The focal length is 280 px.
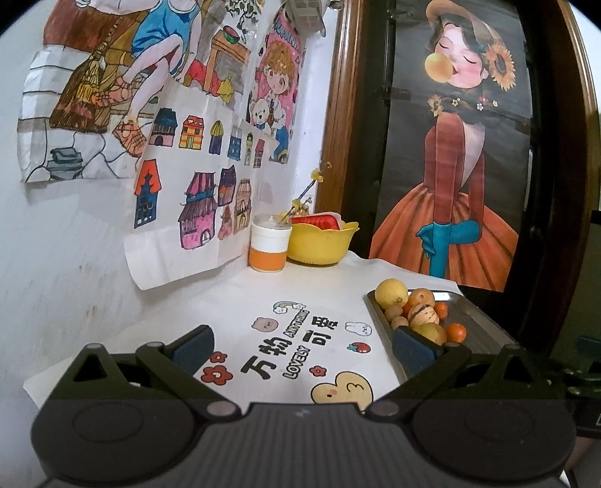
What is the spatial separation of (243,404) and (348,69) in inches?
33.46

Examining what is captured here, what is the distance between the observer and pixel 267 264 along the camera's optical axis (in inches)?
22.16

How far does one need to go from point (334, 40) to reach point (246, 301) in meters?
0.81

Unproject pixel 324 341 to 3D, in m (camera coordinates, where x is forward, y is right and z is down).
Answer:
(0.343, 0.027, 0.103)

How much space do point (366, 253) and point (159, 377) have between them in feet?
3.26

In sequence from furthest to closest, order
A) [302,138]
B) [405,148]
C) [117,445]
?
[405,148]
[302,138]
[117,445]

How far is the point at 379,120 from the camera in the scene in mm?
888

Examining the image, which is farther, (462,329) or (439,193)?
(439,193)

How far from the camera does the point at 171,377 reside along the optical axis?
0.232 feet

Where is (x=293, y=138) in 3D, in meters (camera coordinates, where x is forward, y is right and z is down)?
(0.708, -0.026, -0.334)

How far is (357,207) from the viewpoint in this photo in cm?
98.5

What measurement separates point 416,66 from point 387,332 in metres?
0.99

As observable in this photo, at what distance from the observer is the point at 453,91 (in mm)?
790

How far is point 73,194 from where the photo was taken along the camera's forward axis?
0.19m

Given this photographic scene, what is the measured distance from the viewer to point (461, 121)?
0.81m

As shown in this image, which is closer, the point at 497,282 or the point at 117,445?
the point at 117,445

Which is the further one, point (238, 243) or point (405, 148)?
point (405, 148)

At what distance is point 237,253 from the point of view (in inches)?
20.89

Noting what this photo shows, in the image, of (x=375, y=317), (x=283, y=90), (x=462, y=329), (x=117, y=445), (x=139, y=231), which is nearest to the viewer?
(x=117, y=445)

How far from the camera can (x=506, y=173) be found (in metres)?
0.81

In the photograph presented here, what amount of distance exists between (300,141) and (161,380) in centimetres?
79.6

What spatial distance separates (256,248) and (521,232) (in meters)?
1.00

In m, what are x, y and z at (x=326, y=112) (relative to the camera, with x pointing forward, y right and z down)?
(0.728, 0.070, -0.432)
